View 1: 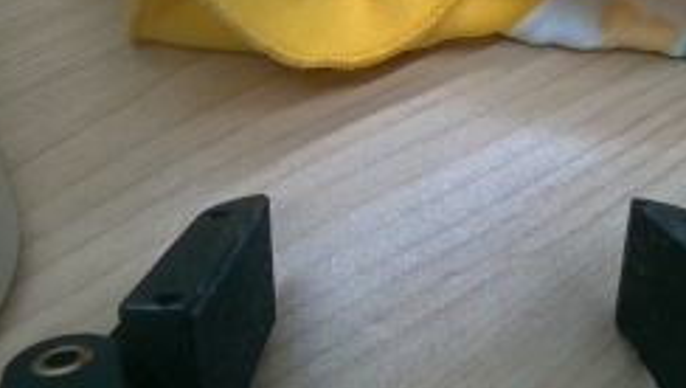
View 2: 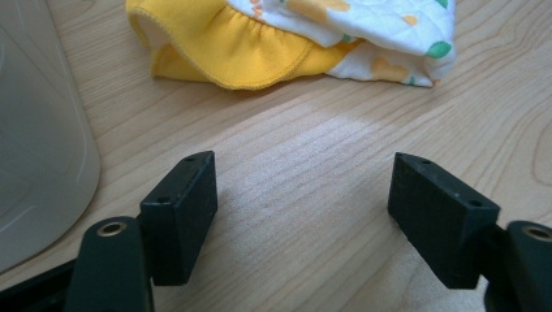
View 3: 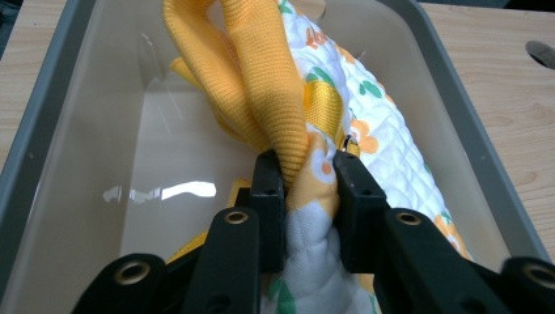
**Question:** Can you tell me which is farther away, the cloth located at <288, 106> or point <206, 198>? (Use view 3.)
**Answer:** Point <206, 198>

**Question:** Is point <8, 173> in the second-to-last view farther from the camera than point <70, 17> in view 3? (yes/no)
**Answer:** No

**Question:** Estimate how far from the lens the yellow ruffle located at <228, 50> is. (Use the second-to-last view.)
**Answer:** About 11.8 cm

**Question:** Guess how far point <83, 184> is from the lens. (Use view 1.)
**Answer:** About 12.5 cm

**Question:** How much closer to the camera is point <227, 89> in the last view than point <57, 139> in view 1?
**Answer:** 3.6 cm

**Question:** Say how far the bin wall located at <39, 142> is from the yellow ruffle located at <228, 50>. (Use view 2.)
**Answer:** About 7.3 cm

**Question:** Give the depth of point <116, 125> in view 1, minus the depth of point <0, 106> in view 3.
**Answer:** -6.4 cm

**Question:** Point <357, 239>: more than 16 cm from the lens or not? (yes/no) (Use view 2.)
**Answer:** No

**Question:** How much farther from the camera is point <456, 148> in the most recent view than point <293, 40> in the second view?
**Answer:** 2.3 cm

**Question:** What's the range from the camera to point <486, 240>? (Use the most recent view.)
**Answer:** About 13.0 cm

